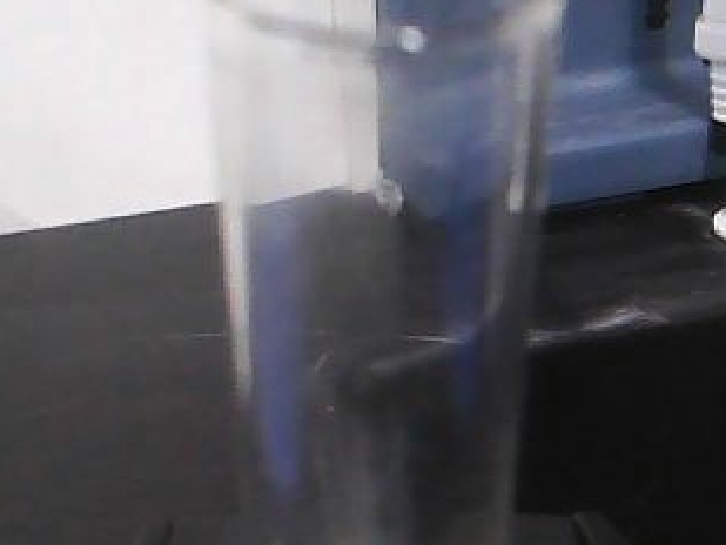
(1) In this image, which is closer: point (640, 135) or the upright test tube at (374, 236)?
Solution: upright test tube at (374, 236)
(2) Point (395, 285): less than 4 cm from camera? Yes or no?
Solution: no
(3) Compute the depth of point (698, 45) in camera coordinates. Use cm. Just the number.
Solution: 36.8
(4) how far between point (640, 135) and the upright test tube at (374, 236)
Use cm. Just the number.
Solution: 52.7
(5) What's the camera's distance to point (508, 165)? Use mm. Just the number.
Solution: 79
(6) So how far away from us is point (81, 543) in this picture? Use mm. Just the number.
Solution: 404
